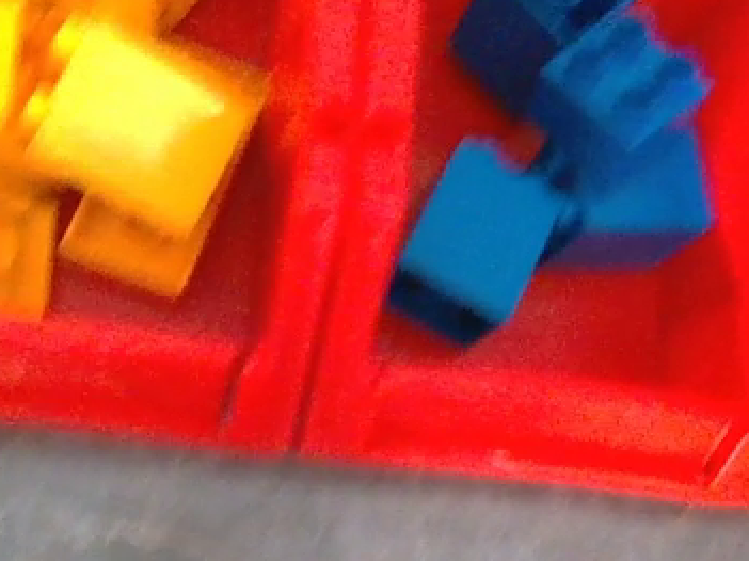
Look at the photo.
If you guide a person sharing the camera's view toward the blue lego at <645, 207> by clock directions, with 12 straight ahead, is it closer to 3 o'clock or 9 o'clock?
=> 3 o'clock
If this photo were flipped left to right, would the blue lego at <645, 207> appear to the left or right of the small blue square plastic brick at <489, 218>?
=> left
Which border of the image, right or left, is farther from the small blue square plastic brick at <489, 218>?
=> left
